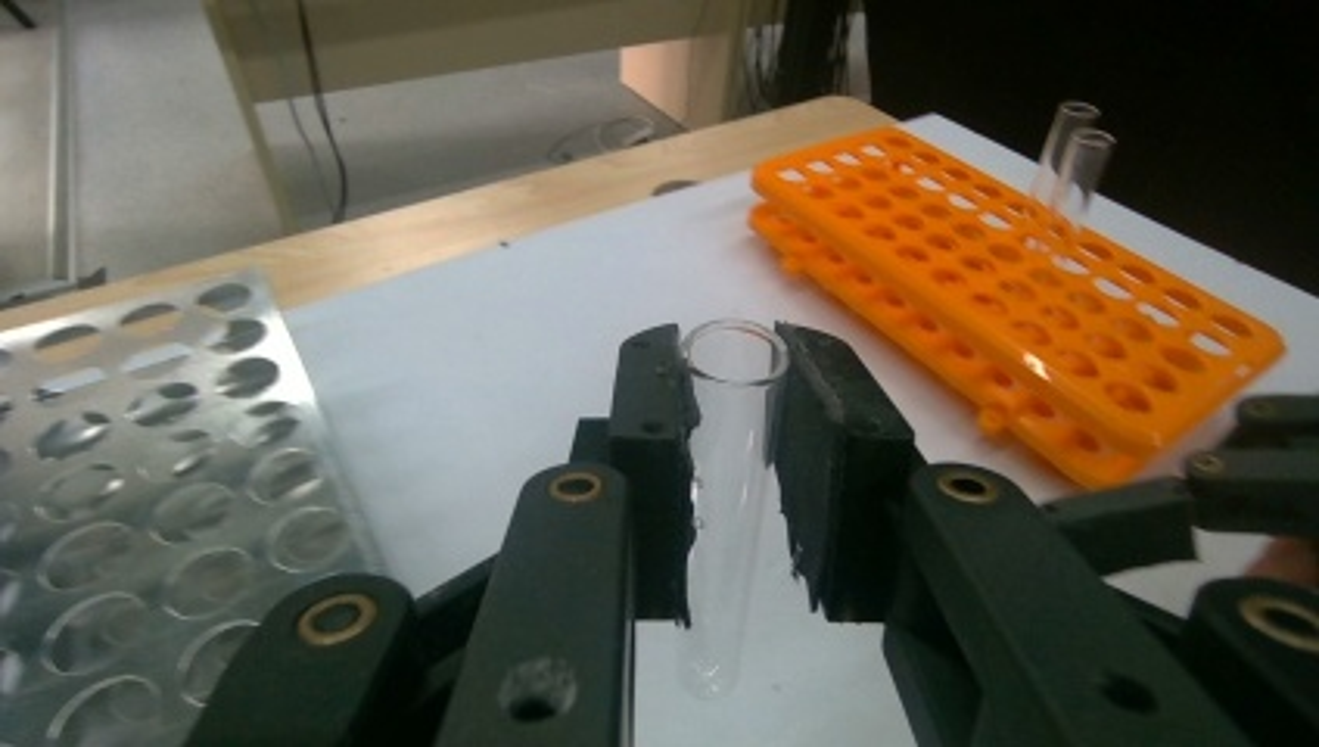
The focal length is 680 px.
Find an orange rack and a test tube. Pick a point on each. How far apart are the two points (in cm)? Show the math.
Orange rack: at (1093, 350), depth ≈ 29.4 cm
Test tube: at (735, 353), depth ≈ 11.3 cm
Offset in the image plane ≈ 17.8 cm
Depth offset = 29.4 − 11.3 = 18.1 cm
Straight-line distance = √(offset in the image plane² + depth offset²) = √(17.8² + 18.1²) = 25.4 cm
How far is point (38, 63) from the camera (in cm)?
219.9
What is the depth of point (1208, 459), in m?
0.16
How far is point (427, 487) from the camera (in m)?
0.28
